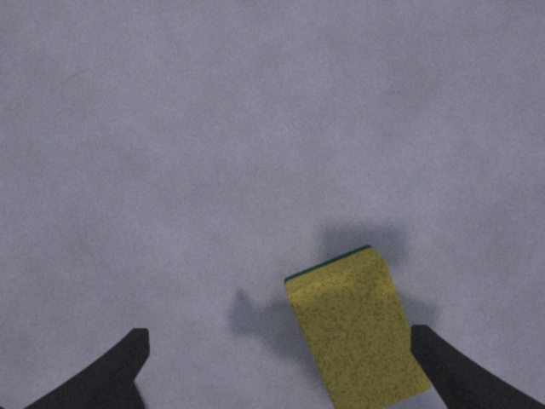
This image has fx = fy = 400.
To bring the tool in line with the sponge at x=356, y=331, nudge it right.
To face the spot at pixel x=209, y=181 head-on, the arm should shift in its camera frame up.
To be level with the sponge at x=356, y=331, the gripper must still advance 105 mm.
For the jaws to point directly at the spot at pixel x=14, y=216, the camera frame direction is up.
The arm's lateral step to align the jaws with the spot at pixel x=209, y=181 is 45 mm to the left.
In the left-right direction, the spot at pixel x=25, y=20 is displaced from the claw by 150 mm to the left.
